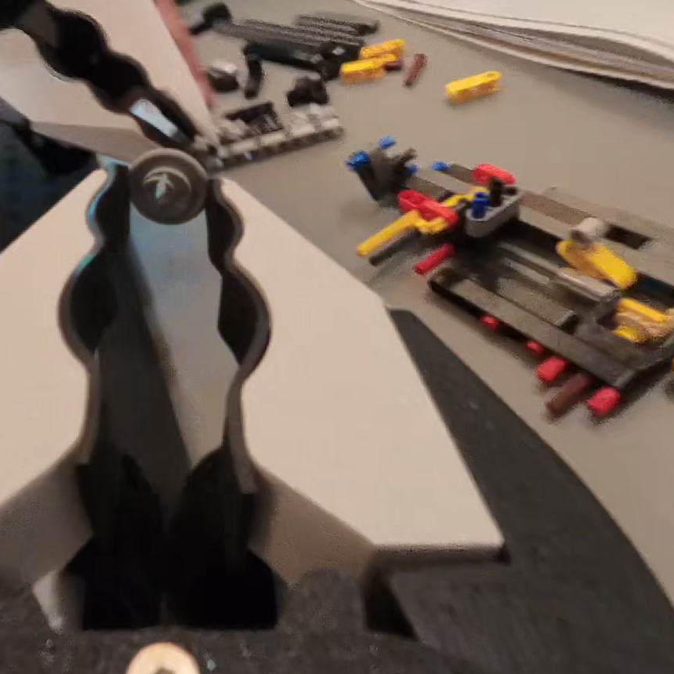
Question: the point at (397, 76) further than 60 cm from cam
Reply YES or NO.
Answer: NO.

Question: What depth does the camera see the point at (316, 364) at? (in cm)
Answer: 8.8 cm.

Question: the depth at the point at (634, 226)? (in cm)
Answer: 24.6 cm.

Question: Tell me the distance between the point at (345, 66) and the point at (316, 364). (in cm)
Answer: 31.3 cm.

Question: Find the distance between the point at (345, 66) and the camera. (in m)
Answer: 0.358 m.

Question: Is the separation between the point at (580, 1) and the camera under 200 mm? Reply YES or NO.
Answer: NO.

